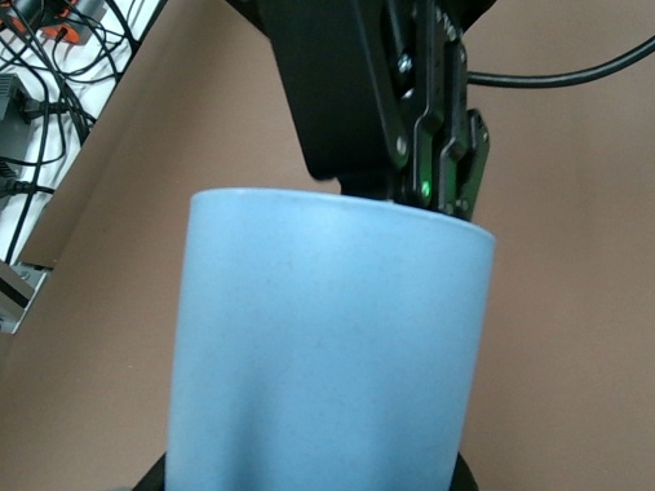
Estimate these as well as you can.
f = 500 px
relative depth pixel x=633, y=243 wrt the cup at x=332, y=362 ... 46.9 centimeters
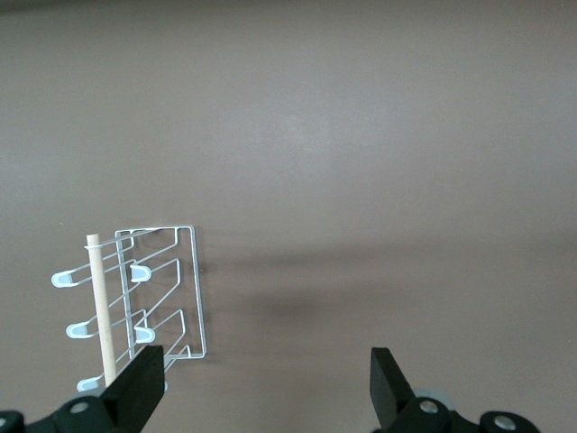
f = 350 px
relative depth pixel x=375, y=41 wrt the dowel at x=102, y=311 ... 9.8 centimeters
